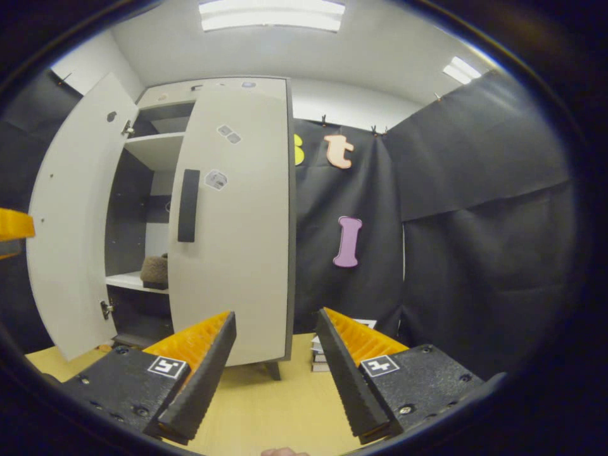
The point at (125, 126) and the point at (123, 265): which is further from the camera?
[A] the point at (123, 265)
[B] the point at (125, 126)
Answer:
A
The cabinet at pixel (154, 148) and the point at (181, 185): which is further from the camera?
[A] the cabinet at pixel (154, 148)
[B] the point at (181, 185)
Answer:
A
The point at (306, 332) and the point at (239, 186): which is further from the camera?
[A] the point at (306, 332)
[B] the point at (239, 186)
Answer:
A
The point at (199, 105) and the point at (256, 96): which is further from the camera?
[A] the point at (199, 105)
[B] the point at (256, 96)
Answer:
B
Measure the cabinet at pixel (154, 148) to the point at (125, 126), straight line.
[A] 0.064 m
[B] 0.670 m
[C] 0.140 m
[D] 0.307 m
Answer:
C
